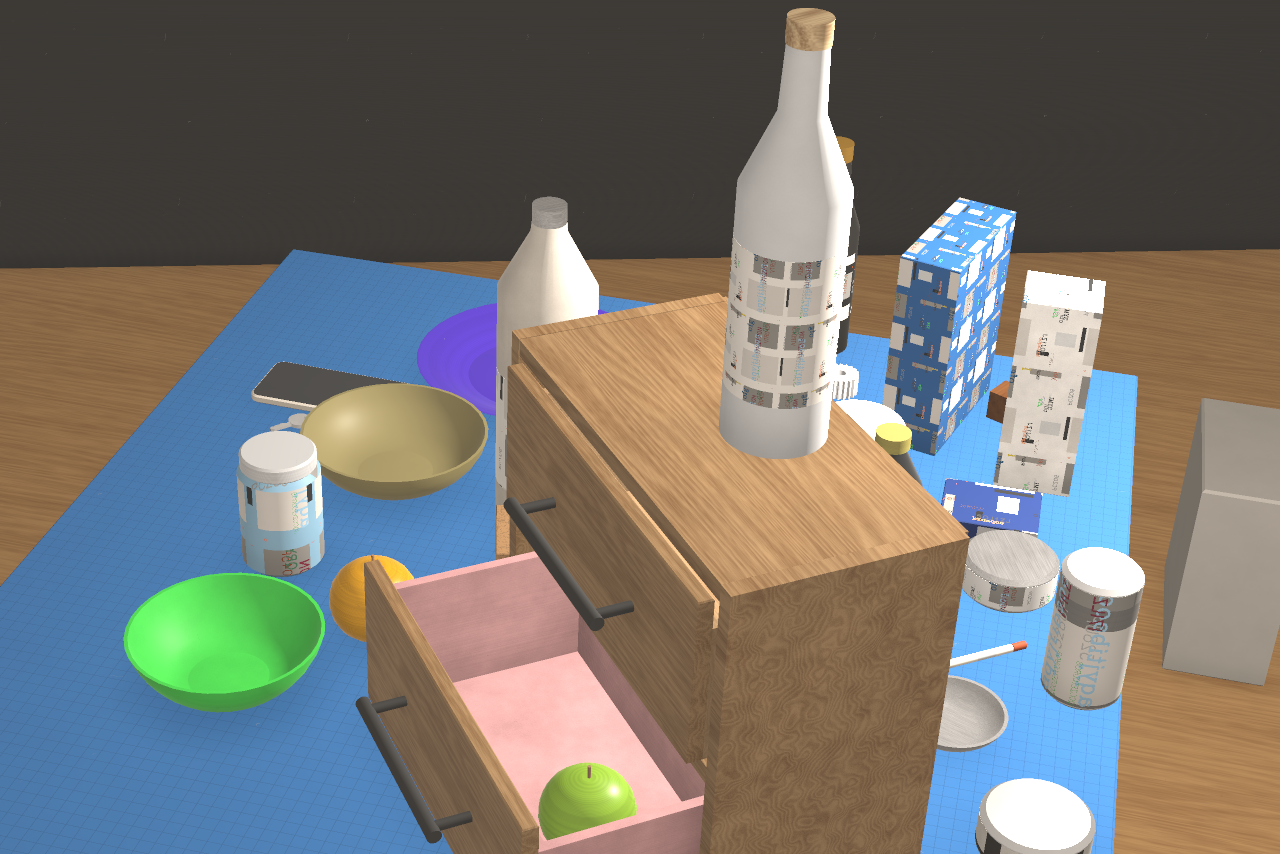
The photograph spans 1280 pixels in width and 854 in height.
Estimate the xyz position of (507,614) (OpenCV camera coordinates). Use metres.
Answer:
(-0.105, 0.149, 1.610)

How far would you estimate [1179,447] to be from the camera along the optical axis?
12.288 feet

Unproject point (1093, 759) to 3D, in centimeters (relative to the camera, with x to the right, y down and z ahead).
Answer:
(35.9, 26.3, 160.1)

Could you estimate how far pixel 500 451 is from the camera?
1.807 metres

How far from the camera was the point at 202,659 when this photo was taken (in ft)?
5.422

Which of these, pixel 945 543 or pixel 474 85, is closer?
pixel 945 543

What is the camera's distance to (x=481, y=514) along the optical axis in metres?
1.856

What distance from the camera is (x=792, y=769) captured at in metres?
1.345

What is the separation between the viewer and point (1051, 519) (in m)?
1.890

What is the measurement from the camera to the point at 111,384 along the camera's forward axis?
148.43 inches

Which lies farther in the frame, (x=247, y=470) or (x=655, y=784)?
(x=247, y=470)

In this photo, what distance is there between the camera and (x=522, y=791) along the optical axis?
1516mm

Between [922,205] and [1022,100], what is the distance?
30.2 centimetres

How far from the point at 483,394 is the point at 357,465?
0.582 ft

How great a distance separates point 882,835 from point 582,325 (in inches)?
17.09

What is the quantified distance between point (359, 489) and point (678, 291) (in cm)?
240.9

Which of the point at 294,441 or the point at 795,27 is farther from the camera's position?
the point at 294,441
